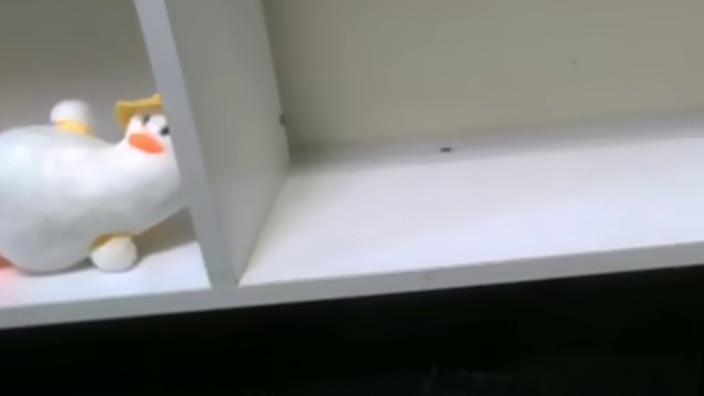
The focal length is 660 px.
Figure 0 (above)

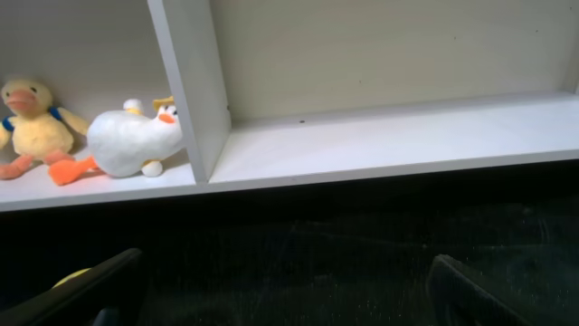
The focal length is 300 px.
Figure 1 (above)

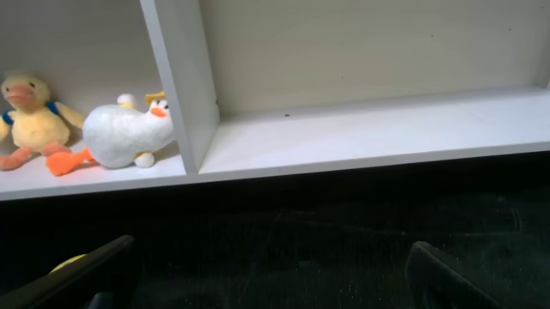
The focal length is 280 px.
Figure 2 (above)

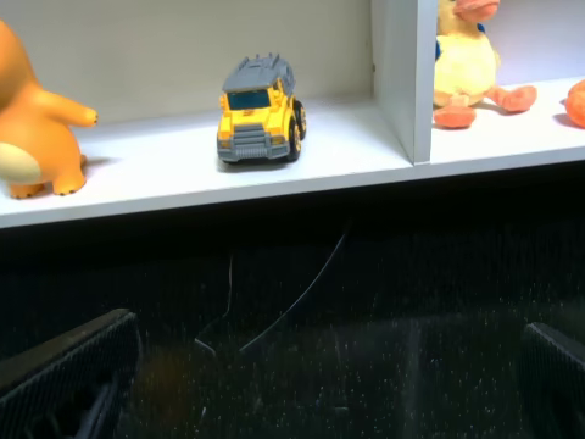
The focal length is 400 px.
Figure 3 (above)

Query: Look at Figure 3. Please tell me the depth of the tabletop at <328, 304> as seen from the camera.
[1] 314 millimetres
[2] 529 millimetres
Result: [1]
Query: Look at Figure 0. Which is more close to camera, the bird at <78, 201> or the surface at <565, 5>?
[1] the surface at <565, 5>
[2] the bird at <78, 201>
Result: [2]
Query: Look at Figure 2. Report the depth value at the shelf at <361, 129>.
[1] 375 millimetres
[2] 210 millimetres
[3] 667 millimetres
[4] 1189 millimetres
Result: [1]
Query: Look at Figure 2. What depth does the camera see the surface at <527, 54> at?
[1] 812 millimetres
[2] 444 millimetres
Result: [2]
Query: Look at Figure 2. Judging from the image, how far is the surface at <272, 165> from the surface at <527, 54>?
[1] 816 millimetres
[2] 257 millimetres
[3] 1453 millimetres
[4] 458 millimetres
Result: [4]
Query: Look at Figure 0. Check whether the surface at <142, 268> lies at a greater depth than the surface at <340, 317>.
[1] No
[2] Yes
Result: [1]
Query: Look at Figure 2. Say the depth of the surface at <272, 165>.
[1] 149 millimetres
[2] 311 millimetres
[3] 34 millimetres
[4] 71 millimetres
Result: [2]
